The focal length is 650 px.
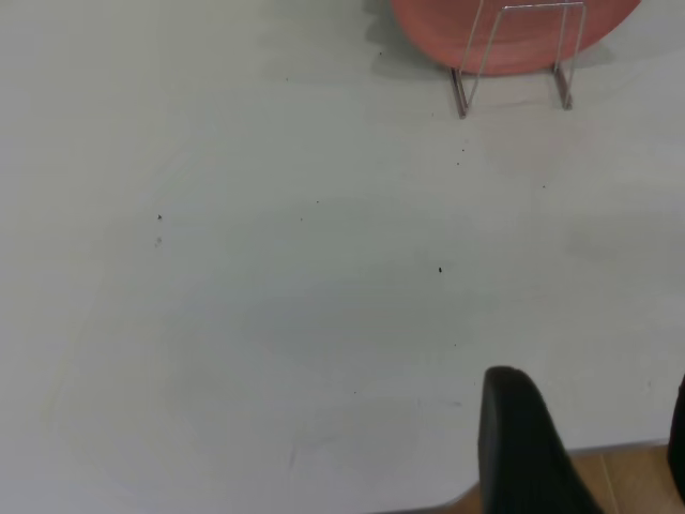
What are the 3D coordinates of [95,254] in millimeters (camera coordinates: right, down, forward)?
(-187, -8, 487)

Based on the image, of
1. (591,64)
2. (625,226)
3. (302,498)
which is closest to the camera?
(302,498)

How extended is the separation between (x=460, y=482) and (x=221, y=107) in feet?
1.140

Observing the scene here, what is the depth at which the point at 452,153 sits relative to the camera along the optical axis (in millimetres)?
516

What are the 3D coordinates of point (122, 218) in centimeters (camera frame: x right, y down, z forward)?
(-17.2, -3.5, 50.0)

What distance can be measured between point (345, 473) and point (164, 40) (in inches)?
15.96

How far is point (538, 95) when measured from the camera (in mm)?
539

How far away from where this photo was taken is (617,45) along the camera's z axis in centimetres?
56.0

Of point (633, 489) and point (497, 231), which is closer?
point (633, 489)

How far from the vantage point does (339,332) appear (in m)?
0.450

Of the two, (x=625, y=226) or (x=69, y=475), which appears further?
(x=625, y=226)

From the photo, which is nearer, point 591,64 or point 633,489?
point 633,489

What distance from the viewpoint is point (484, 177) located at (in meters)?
0.504

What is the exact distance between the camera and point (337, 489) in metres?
0.404

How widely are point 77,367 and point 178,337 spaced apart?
0.069m

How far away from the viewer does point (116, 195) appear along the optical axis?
510 mm

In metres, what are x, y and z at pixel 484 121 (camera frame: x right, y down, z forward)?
(0.108, -0.115, 0.529)

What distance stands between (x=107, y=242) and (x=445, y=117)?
11.06 inches

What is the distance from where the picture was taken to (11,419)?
0.432 m

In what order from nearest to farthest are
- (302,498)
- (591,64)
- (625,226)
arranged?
(302,498) < (625,226) < (591,64)

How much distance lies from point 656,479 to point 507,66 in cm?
33.0

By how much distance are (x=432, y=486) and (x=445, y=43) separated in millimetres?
337

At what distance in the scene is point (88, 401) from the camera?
1.430 ft
